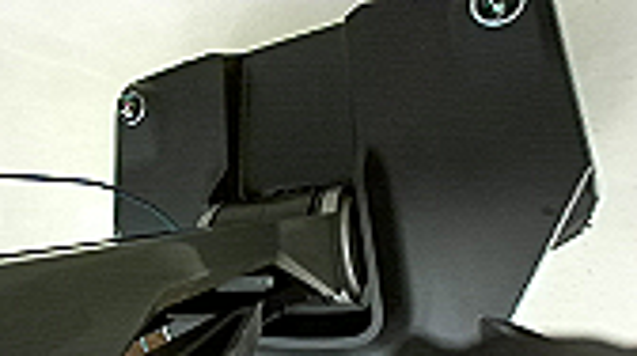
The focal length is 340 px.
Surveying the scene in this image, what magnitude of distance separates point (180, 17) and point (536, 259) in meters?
0.926

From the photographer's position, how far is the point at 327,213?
0.340 meters

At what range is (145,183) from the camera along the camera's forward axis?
54.8 cm

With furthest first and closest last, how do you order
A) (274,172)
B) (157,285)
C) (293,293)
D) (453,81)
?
(274,172) > (453,81) > (293,293) > (157,285)

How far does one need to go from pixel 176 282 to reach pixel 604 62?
69.4 cm

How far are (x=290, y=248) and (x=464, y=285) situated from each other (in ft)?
0.682

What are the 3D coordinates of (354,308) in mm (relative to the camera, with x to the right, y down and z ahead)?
(43, 152, 395)

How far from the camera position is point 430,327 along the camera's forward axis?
1.211 feet

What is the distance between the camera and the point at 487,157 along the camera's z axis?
0.383 metres

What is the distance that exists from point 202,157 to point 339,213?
260mm

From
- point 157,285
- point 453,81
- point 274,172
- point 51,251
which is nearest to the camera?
point 51,251

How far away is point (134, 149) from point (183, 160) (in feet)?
0.352

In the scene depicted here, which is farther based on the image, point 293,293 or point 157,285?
point 293,293

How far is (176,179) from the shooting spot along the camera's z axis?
0.524 metres

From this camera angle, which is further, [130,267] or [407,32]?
[407,32]

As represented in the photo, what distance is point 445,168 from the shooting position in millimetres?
391

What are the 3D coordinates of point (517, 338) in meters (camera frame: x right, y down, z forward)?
(0.059, 0.048, 0.101)

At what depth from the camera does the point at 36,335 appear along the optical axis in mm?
119

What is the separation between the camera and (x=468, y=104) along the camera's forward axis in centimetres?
39.4

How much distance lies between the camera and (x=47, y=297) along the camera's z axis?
0.126 m

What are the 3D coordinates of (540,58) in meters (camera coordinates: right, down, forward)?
(0.246, -0.131, 0.375)

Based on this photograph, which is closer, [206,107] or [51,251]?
[51,251]
